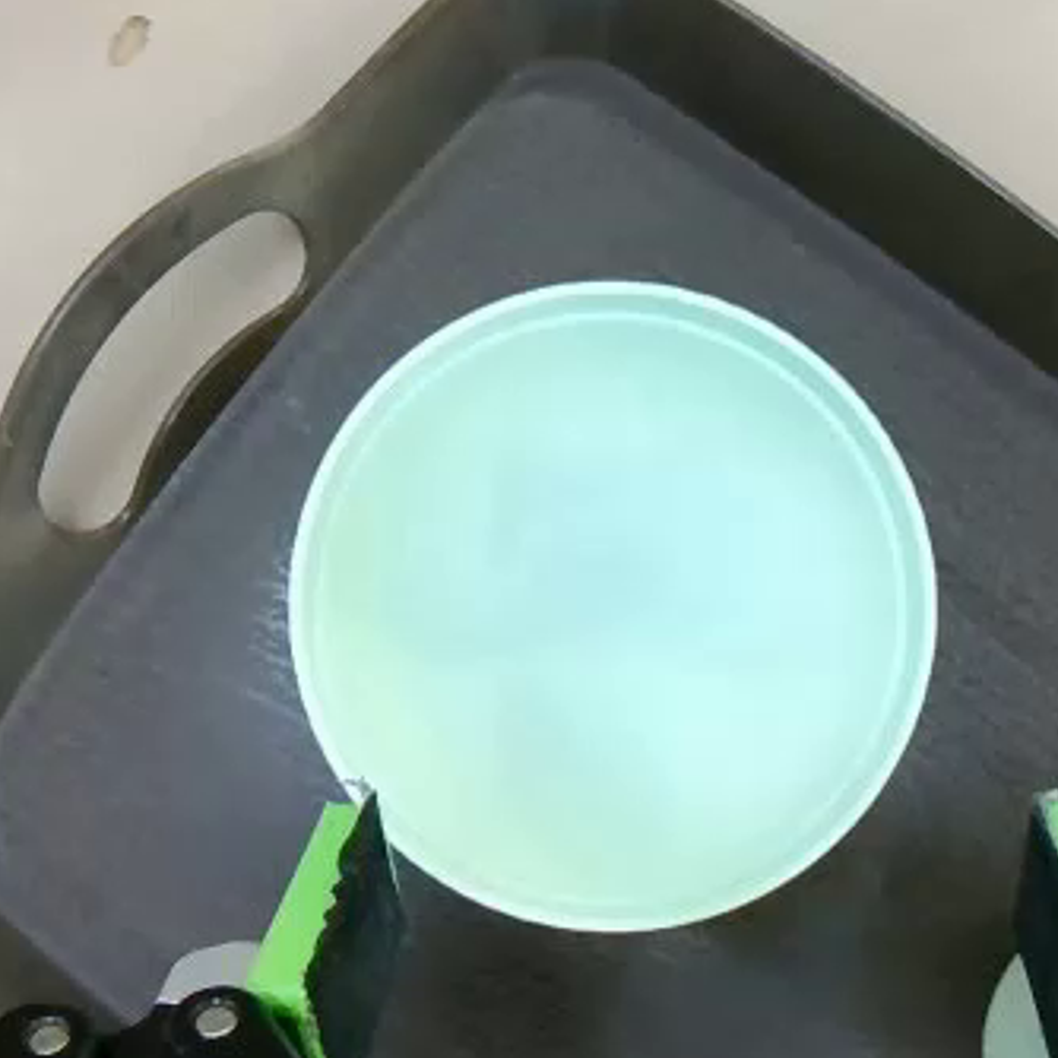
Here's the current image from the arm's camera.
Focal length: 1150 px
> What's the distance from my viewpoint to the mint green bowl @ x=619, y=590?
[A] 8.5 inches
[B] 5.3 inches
[A]
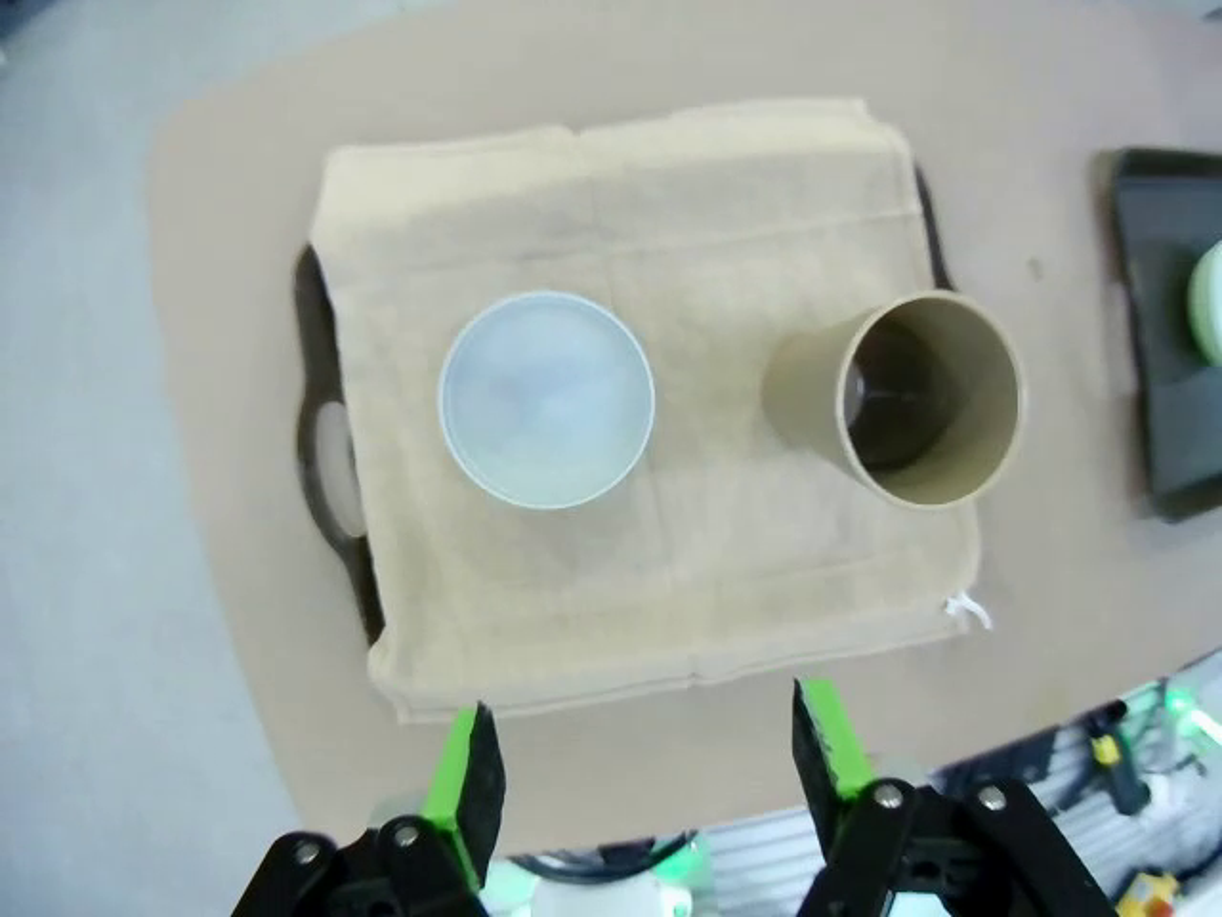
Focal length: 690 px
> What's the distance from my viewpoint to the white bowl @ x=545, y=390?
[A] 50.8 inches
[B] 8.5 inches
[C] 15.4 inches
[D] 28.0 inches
[C]
